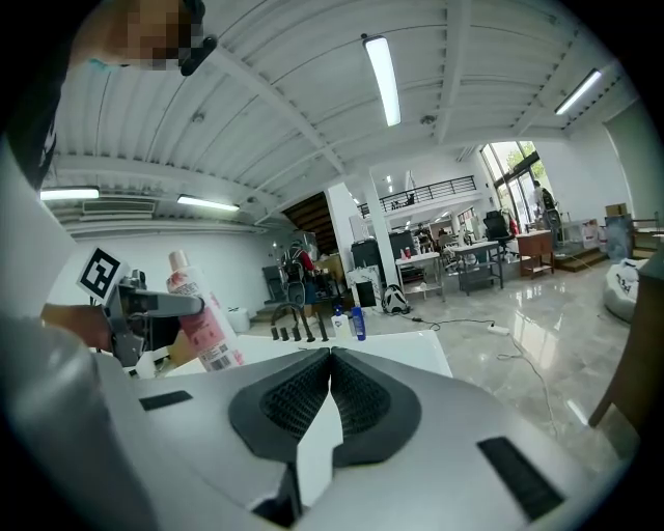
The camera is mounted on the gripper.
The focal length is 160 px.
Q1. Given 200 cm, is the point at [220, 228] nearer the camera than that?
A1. Nope.

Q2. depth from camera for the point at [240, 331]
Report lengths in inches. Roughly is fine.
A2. Approximately 118 in.

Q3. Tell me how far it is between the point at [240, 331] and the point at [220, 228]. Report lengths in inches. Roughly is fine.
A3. Approximately 93 in.

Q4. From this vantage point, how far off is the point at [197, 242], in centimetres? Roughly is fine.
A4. Approximately 286 cm.

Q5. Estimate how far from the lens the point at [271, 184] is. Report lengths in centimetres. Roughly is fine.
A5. Approximately 270 cm.

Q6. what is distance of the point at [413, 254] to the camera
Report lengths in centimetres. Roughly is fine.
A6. Approximately 271 cm.

